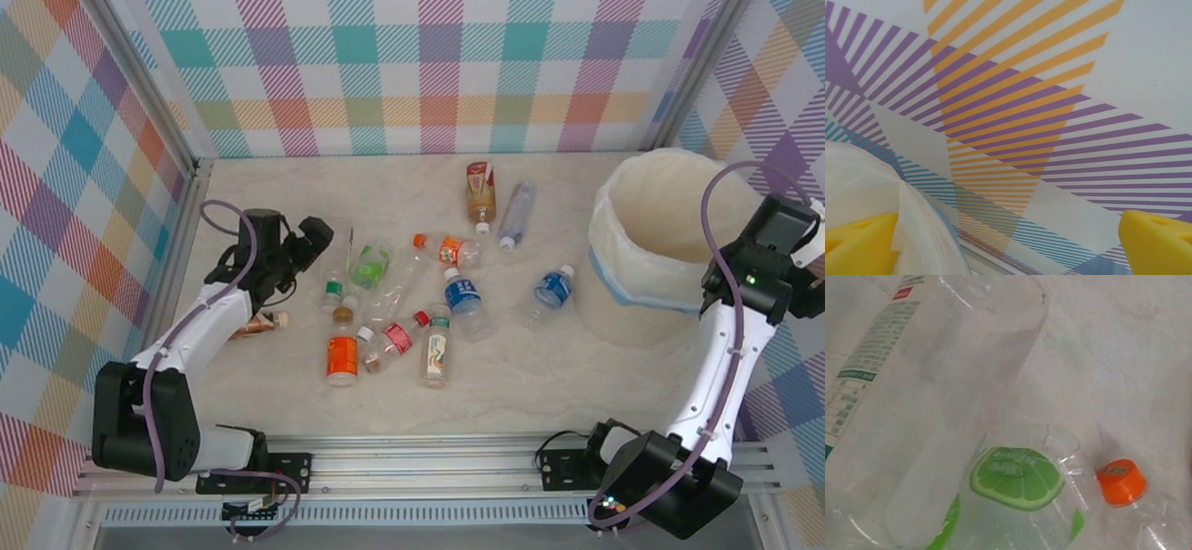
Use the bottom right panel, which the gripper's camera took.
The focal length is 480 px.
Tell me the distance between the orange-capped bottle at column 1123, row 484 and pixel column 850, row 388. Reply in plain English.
The segment joining the orange-capped bottle at column 1123, row 484 and pixel column 850, row 388 has a length of 20.9 centimetres.
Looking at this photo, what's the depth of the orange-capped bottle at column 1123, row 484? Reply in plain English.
The distance from the camera to the orange-capped bottle at column 1123, row 484 is 32.7 centimetres.
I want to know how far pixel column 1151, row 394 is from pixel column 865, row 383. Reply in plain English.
The Euclidean distance from pixel column 1151, row 394 to pixel column 865, row 383 measures 28.7 centimetres.
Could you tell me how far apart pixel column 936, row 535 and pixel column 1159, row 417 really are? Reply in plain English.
From pixel column 936, row 535 to pixel column 1159, row 417 it is 27.2 centimetres.
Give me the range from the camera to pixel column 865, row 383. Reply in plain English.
The picture puts pixel column 865, row 383 at a depth of 17.6 centimetres.
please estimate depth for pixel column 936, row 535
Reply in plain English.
Pixel column 936, row 535 lies at roughly 19.5 centimetres from the camera.
